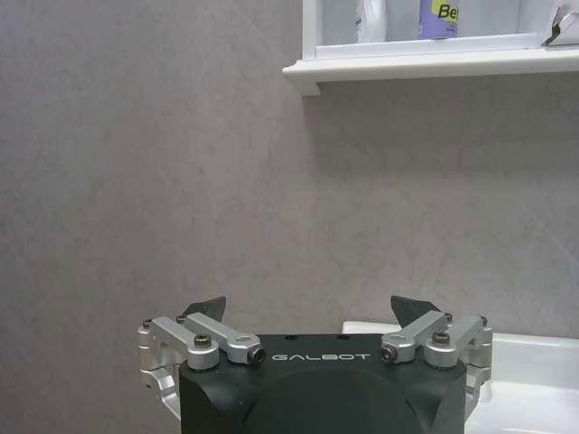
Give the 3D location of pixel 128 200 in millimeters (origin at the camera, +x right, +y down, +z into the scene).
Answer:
(-282, -36, 617)

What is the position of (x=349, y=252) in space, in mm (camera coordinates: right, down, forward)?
(96, 51, 576)

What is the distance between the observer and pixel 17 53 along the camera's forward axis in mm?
596

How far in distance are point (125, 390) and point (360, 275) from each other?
0.505 meters

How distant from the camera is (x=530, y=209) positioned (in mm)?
515

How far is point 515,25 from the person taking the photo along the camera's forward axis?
19.16 inches

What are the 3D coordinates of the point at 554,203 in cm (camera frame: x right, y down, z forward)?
(38.1, -2.5, 50.8)

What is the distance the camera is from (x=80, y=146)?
608mm

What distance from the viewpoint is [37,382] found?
700mm

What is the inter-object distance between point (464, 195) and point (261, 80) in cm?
36.0

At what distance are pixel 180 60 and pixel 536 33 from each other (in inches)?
19.73

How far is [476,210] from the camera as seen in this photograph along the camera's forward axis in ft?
1.741

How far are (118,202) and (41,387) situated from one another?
422mm

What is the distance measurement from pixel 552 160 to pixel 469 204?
12.4cm

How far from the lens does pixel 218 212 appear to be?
0.610 meters

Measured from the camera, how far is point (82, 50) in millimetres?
580

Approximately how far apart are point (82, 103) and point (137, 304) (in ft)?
1.190

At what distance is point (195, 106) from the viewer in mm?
585
